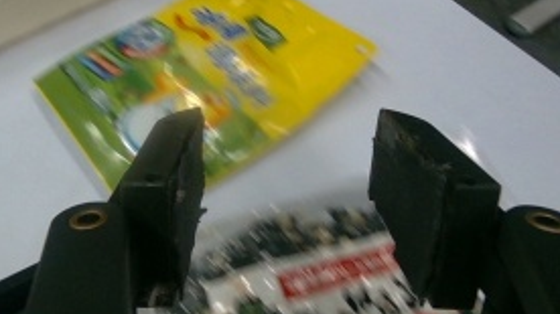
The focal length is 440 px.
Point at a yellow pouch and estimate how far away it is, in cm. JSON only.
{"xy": [222, 69], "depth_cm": 30.2}
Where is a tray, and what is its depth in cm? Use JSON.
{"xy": [19, 9], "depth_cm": 30.4}
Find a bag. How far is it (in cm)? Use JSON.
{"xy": [323, 308], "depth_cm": 21.0}
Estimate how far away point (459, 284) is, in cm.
7.5
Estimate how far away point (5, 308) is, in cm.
6.2
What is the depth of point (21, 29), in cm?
31.8
